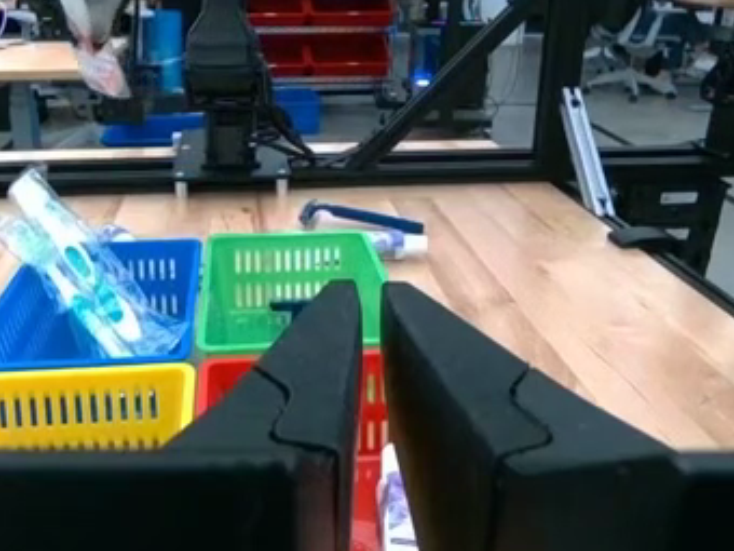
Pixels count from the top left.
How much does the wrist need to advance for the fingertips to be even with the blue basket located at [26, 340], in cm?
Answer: 24.6cm
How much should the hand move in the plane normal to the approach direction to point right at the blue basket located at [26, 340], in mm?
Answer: left: 170mm, down: 155mm
